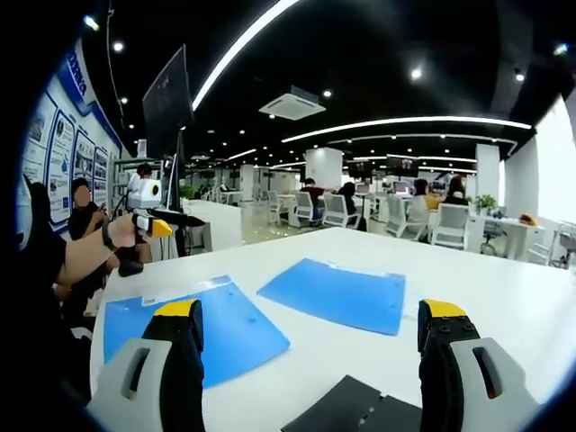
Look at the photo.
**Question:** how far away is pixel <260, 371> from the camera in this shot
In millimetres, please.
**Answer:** 199 mm

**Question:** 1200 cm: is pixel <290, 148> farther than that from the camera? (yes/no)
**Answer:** no

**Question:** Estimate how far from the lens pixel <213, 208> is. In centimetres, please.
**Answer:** 203.8 cm

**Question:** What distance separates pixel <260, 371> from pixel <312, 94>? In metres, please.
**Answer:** 3.808 m

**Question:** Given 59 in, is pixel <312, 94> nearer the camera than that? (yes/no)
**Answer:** no

